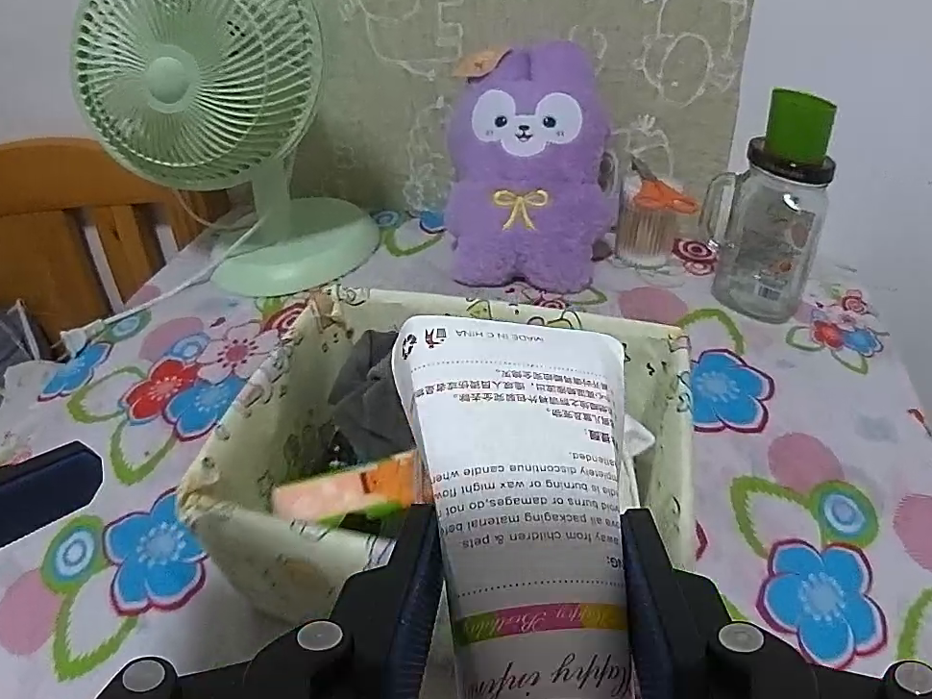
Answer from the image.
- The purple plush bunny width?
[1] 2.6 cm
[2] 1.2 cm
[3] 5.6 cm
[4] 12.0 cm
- [4]
